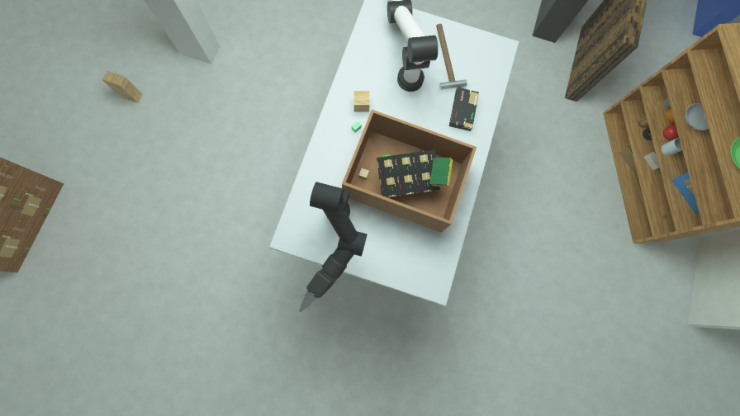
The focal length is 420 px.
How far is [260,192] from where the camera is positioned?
2443 mm

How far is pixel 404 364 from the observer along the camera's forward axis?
226.5 cm

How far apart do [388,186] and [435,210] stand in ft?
0.715

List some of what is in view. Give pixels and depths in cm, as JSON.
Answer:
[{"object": "book", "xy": [406, 173], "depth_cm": 153.6}, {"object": "sponge", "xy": [441, 172], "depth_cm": 149.5}, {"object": "hammer", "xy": [448, 63], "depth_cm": 173.2}, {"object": "cube", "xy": [361, 101], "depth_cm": 163.9}]

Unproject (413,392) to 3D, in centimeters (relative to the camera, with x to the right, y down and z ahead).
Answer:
(23.1, 98.2, 223.6)

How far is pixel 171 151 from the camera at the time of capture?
2476mm

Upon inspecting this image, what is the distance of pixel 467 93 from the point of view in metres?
1.695

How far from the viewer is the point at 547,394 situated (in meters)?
2.261

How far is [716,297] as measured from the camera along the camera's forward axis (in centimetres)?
224.1

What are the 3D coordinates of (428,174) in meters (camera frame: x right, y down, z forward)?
(0.213, -0.122, 1.538)

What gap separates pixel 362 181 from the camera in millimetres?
1628

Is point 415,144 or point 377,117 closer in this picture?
point 377,117

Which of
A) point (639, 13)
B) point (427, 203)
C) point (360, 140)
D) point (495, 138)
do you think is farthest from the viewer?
point (495, 138)

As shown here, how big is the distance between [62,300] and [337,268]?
6.187 ft

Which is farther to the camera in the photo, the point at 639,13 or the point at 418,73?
the point at 639,13

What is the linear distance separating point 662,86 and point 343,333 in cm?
221.1

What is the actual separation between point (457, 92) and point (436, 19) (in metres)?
0.365

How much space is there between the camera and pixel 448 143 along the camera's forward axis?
152.7cm
